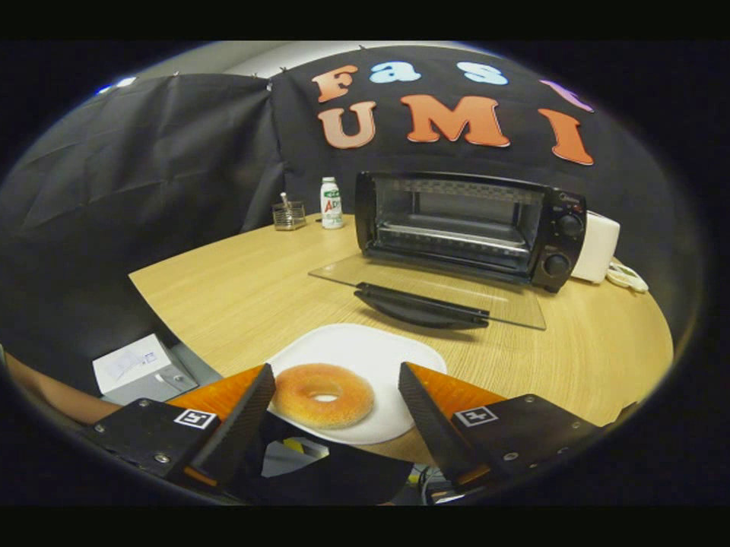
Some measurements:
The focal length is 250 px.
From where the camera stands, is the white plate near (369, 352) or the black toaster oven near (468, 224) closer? white plate
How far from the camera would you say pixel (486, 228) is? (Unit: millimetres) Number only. 430
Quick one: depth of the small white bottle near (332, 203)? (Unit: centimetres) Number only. 71.9
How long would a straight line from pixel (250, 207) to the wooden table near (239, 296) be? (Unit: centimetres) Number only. 93.1
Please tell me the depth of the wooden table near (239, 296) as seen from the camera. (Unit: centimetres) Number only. 35.4
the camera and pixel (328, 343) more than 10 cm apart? Yes
